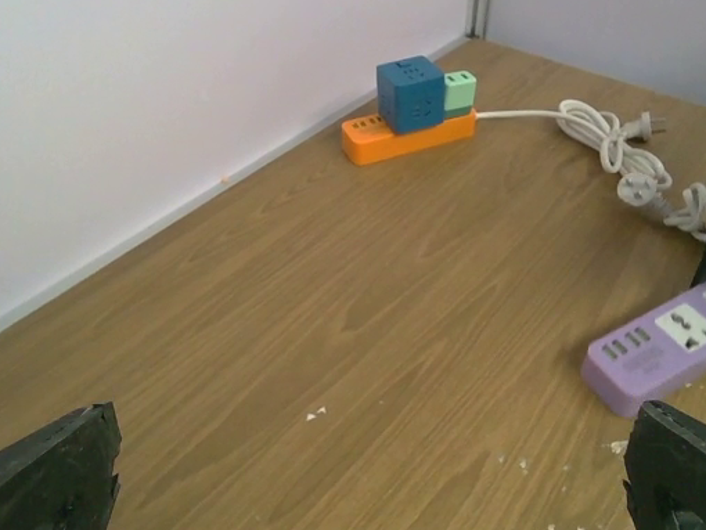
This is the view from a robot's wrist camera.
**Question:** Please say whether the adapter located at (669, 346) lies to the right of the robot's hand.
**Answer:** Yes.

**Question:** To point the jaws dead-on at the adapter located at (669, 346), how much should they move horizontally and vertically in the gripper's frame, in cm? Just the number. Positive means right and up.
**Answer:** [21.9, -16.2]

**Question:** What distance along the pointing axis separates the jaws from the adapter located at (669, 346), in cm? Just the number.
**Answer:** 24.9

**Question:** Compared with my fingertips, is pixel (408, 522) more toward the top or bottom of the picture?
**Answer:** Bottom.

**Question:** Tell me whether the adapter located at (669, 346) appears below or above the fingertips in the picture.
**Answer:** Above.

